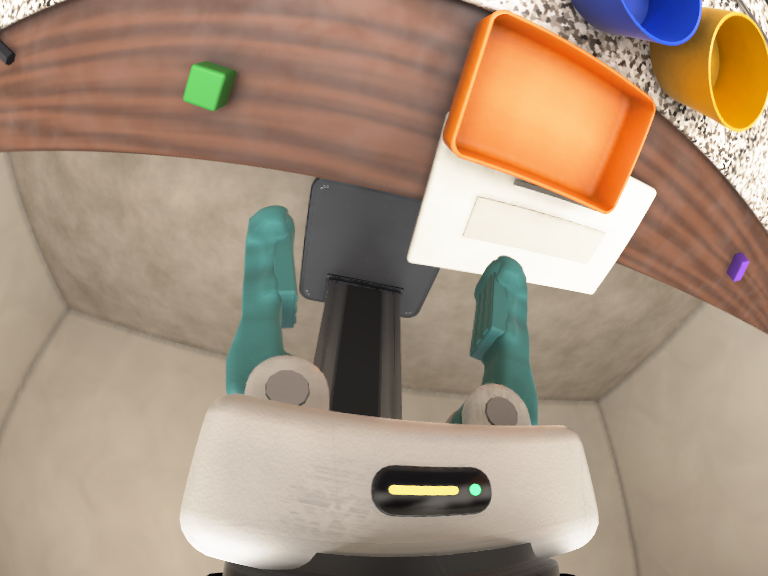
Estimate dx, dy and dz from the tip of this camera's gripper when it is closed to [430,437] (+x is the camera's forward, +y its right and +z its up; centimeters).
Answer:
(-7.4, 0.4, -3.8)

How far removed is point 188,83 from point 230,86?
3.2 cm

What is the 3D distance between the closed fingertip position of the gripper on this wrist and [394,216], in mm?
727

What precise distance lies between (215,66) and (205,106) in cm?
3.0

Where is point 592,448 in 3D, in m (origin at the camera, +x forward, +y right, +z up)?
(1.824, 1.514, -1.166)

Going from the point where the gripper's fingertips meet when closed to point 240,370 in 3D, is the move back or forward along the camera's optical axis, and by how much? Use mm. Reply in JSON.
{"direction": "back", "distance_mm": 57}

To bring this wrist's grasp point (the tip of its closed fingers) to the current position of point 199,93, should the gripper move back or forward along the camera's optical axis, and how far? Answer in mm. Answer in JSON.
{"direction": "forward", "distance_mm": 50}

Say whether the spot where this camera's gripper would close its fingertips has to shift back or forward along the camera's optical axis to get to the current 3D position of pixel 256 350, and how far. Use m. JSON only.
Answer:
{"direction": "back", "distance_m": 0.052}

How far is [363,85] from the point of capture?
0.639 ft

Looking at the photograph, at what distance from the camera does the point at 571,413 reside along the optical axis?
2.024 meters

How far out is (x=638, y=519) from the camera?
132.7cm

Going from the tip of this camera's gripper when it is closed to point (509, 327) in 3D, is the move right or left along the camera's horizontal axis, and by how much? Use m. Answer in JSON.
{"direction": "right", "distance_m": 0.036}

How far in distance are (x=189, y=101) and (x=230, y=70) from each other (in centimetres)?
3.6

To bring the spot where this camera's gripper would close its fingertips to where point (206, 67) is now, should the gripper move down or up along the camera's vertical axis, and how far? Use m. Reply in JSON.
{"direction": "up", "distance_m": 0.136}

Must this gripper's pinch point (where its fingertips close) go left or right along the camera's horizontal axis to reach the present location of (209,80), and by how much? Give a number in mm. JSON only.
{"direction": "left", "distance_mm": 121}

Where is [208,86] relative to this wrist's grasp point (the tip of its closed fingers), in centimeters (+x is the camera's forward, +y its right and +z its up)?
(4.7, -12.3, 12.4)

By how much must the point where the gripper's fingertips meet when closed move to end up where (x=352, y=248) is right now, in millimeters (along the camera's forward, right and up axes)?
(779, -91, 97)

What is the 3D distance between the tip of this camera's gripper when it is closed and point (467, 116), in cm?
13.8

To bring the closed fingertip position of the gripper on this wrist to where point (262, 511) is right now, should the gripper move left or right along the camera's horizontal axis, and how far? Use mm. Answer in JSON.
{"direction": "left", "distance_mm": 19}

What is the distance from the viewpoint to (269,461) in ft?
0.128
